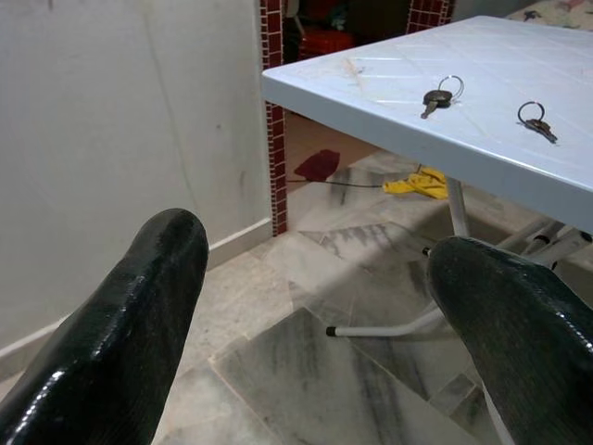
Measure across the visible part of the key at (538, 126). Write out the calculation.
Actual span ~ 4.0 cm
Opposite edges: (527, 119), (557, 138)
Span in the image = sqrt((557 - 527)**2 + (138 - 119)**2) = 36 px
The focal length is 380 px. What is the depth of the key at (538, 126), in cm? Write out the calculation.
Depth = focal length * actual span / span in the image = 380 * 4.0 / 36 = 42.2 cm
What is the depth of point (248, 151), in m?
1.15
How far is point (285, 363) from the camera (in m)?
0.98
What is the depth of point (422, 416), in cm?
87.7
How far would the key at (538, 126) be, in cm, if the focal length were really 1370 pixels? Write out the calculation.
Depth = focal length * actual span / span in the image = 1370 * 4.0 / 36 = 152.2 cm
